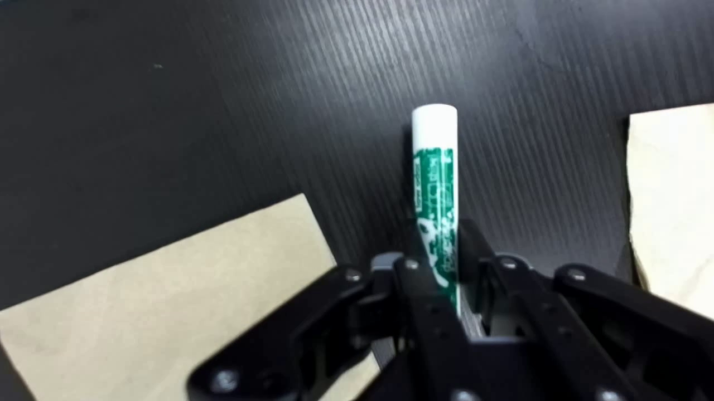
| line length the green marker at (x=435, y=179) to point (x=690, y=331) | 88 mm |
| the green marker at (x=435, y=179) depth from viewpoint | 157 mm |
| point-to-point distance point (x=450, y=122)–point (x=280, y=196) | 83 mm |
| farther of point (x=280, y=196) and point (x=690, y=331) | point (x=280, y=196) |
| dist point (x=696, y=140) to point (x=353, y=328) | 185 mm |
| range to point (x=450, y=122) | 160 mm |
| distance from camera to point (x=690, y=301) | 202 mm |
